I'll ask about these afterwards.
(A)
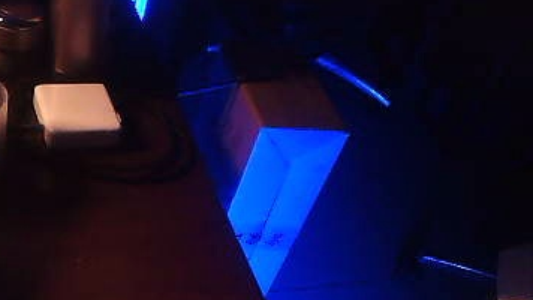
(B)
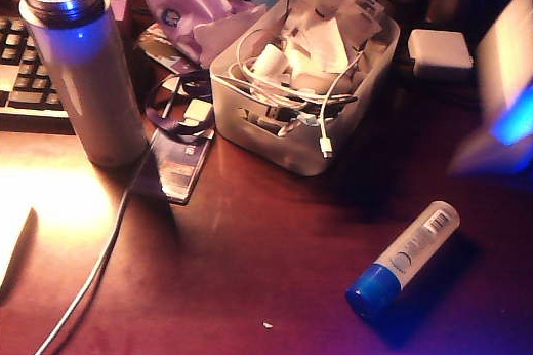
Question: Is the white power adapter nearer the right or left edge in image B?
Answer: Right

